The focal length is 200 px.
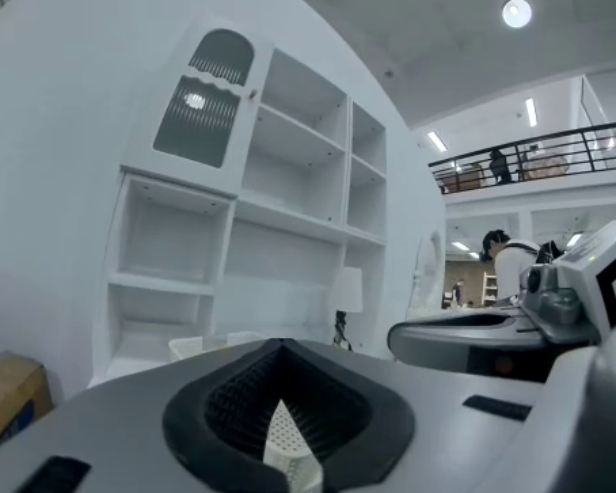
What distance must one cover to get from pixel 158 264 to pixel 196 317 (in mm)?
235

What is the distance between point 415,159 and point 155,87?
2.027m

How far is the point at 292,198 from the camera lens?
90.7 cm

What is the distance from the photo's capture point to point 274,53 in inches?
23.88

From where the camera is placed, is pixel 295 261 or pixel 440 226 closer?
pixel 295 261

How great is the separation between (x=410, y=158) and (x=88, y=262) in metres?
2.193

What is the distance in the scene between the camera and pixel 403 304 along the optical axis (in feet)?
5.020

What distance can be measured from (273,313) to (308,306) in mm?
192

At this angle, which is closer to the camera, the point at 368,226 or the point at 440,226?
the point at 368,226

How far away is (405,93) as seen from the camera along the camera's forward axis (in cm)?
399.9

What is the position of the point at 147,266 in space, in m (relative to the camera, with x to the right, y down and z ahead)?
(-0.523, 0.072, 0.550)

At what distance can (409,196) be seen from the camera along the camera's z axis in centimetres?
159.7

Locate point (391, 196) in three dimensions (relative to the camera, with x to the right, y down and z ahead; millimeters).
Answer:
(409, -241, 965)

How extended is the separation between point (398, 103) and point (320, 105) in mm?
4686

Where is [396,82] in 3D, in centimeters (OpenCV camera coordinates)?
(227.2, -390.8, 403.5)

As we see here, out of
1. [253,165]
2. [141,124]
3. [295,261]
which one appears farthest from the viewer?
[295,261]

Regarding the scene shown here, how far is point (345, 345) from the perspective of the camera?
84.3cm

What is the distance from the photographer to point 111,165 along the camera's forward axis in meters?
0.443

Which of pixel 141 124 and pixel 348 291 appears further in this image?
pixel 348 291

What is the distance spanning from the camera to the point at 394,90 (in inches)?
161.17

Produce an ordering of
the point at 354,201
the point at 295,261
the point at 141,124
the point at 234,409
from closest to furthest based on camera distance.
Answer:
the point at 234,409
the point at 141,124
the point at 295,261
the point at 354,201

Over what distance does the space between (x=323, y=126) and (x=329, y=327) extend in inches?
40.15

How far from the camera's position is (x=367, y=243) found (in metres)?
0.935
